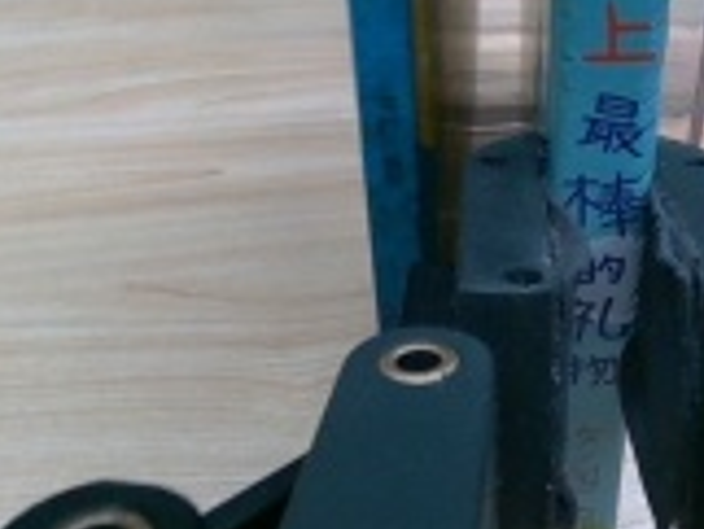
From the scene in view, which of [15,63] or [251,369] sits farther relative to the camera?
[15,63]

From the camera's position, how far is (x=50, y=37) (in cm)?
42.1

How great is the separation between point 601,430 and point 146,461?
0.164m

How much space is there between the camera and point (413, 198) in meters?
0.124

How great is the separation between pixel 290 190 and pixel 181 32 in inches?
5.18

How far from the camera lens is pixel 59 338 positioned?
279 mm

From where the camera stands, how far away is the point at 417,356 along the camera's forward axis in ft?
0.244

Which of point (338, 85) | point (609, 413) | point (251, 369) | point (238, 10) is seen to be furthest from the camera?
point (238, 10)

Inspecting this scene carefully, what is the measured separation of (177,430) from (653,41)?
19.5 centimetres

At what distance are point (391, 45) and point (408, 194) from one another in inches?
0.77

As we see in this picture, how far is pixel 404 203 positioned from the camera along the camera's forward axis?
0.408 ft

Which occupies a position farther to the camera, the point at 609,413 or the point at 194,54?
the point at 194,54

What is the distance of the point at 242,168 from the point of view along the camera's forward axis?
1.111 ft

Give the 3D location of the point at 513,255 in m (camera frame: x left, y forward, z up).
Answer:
(-0.014, 0.083, 0.001)

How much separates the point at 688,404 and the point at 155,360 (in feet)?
0.684

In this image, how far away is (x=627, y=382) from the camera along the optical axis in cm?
9.5

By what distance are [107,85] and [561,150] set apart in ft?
1.074

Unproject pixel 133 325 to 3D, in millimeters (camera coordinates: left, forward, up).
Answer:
(60, 281, -16)

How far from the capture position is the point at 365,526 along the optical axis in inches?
2.27

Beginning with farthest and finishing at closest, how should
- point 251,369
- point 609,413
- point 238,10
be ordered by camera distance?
point 238,10, point 251,369, point 609,413

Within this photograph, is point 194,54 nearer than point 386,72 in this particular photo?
No

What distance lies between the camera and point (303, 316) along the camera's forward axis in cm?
28.0

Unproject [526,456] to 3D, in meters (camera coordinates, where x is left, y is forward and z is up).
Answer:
(-0.015, 0.083, -0.017)
